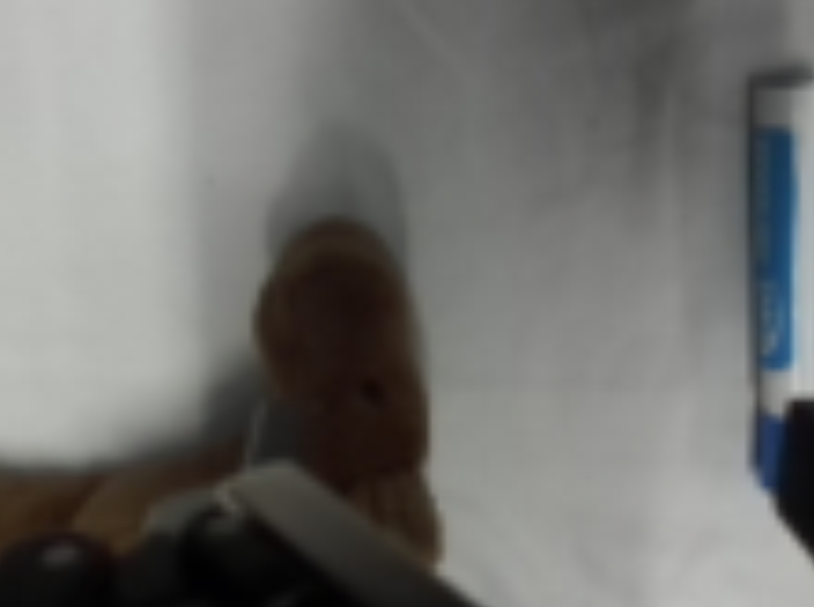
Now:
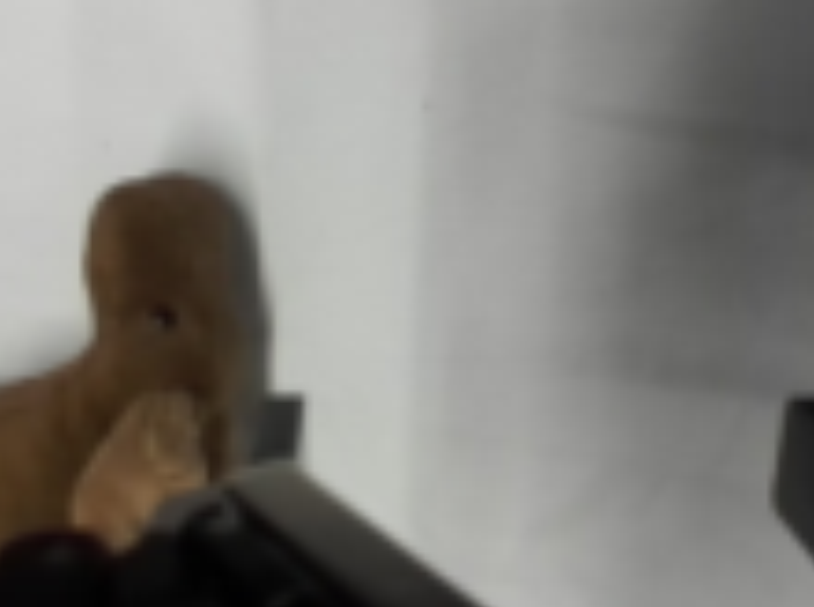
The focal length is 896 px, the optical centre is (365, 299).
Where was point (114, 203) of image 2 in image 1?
[308, 269]
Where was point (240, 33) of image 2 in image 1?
[389, 64]
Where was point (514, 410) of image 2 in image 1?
[682, 440]
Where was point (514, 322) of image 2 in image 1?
[685, 354]
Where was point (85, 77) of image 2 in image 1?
[190, 112]
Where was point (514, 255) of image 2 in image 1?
[687, 289]
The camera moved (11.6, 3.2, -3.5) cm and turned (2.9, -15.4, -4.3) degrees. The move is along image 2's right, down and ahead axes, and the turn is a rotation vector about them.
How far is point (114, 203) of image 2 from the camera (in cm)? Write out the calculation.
In image 1: (308, 269)
Lens distortion: small
Without the rotation = (308, 269) rotated by (-2.9, 15.4, 4.3) degrees = (552, 319)
Disparity in x = 552 - 114 = 438 px
Pixels from centre = 552 - 365 = 187 px
Depth = (focal length × move right - pixels from centre × move ahead) / disparity = (896 × 11.6 - 187 × (-3.5)) / 438 = (10393.6 - (-654.5)) / 438 = 11048.1 / 438 = 25.2 cm
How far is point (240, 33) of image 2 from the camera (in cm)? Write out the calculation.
In image 1: (389, 64)
Lens distortion: small
Without the rotation = (389, 64) rotated by (-2.9, 15.4, 4.3) degrees = (653, 114)
Disparity in x = 653 - 240 = 413 px
Pixels from centre = 653 - 365 = 288 px
Depth = (focal length × move right - pixels from centre × move ahead) / disparity = (896 × 11.6 - 288 × (-3.5)) / 413 = (10393.6 - (-1008)) / 413 = 11401.6 / 413 = 27.6 cm
